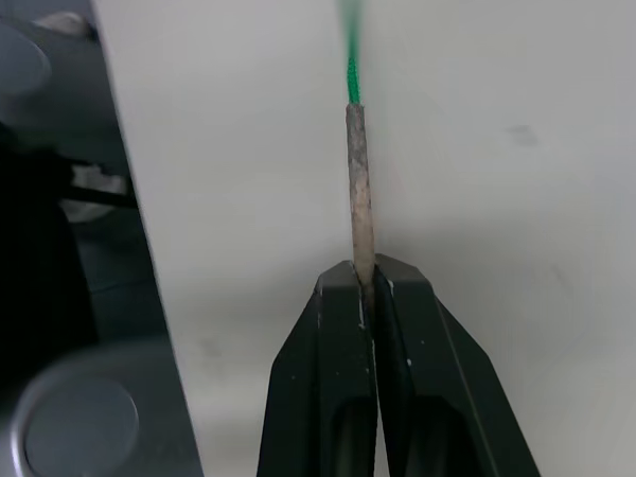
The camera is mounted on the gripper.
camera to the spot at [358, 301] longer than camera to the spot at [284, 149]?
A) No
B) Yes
A
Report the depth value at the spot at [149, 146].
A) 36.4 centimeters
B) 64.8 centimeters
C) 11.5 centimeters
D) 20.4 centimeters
C
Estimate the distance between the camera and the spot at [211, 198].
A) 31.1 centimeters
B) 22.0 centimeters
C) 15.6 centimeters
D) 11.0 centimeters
D
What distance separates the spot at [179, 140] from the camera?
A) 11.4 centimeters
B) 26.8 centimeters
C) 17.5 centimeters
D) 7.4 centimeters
A
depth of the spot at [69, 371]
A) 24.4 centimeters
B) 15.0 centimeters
A
